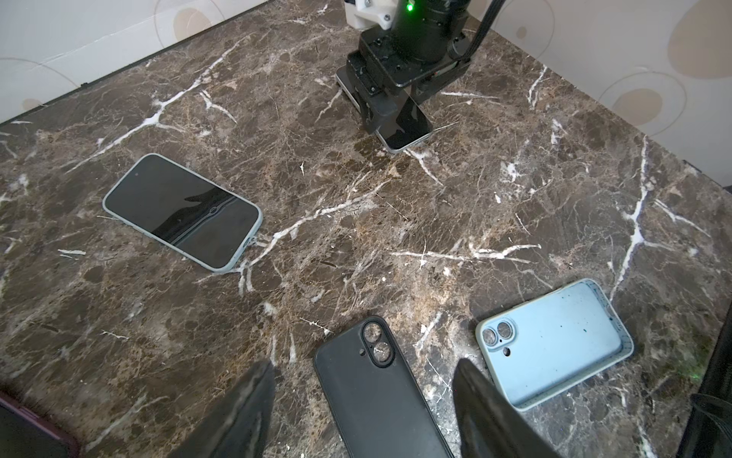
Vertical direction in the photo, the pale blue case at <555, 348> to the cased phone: up.
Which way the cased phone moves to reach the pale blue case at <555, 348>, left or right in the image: right.
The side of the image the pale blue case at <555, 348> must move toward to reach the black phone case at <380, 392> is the left.
